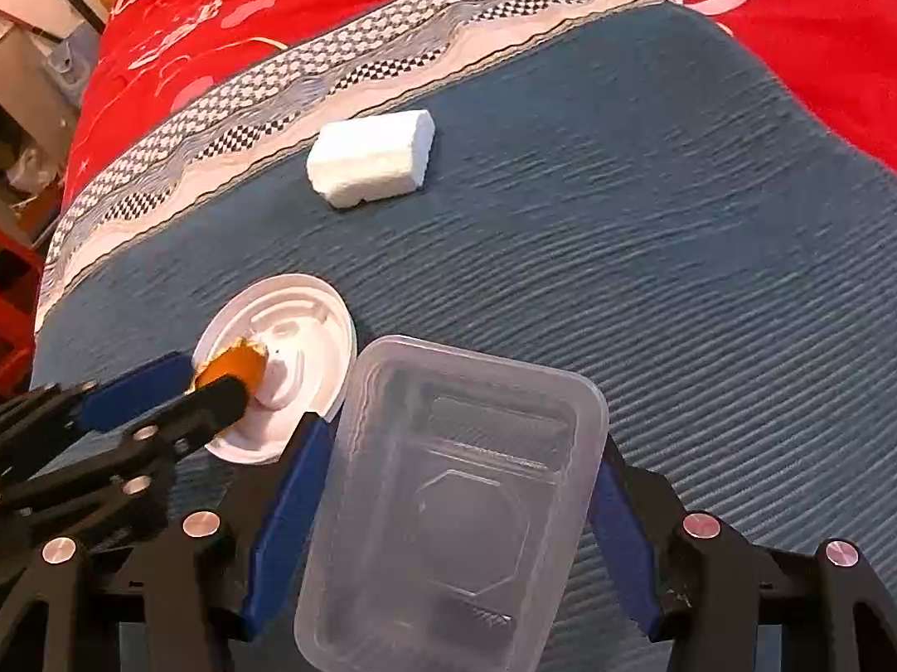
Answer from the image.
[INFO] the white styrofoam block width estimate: 2.7 inches
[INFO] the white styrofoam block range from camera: 10.3 inches
